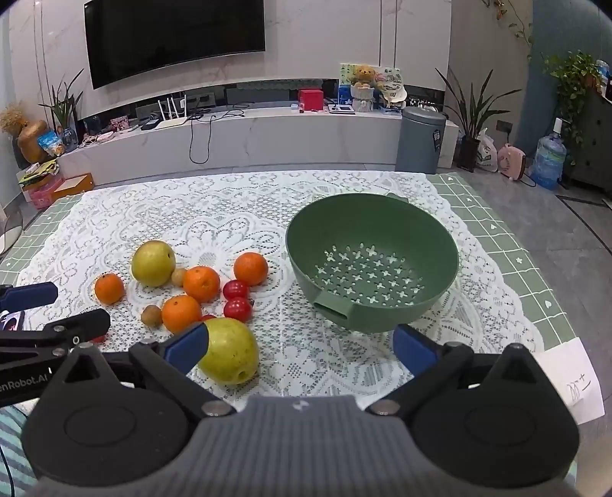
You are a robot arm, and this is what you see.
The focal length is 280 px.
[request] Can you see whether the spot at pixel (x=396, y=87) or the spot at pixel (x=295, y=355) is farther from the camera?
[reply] The spot at pixel (x=396, y=87).
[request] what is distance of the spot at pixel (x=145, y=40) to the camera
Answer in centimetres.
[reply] 117.4 centimeters.
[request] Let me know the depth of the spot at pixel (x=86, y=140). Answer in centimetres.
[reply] 152.0 centimeters.
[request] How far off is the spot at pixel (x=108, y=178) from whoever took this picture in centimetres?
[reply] 162.7 centimeters.
